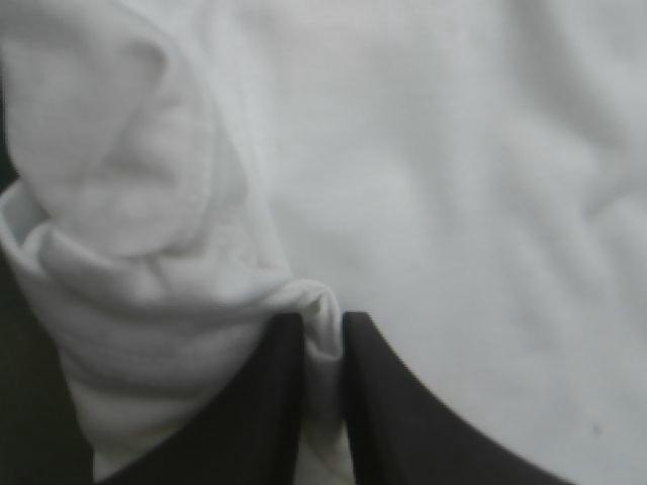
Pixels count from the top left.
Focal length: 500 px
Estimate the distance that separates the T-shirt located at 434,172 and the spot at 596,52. ~0.054 meters
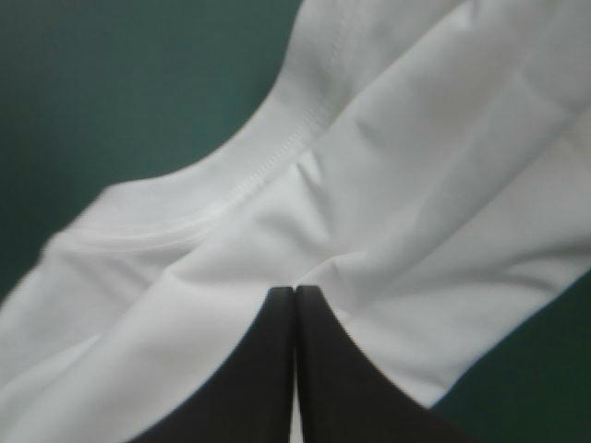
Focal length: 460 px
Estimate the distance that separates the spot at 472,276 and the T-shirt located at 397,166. ~0.063 meters
